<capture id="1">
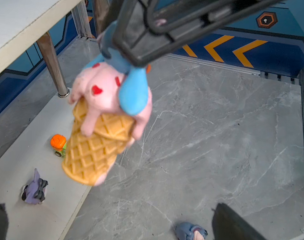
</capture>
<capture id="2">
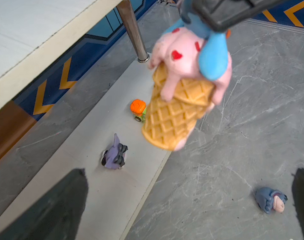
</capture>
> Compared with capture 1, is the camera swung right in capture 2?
no
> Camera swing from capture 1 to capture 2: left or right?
left
